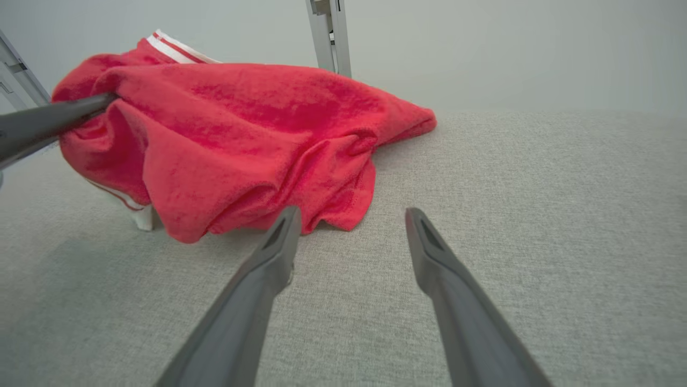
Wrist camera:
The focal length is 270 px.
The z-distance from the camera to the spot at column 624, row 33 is 47cm.
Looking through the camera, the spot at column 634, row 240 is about 17cm away.
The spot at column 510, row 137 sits 28cm from the camera.
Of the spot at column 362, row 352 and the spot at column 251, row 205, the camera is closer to the spot at column 362, row 352.
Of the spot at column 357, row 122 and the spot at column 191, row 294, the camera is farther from the spot at column 357, row 122.
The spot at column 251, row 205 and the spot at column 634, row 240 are 25cm apart.
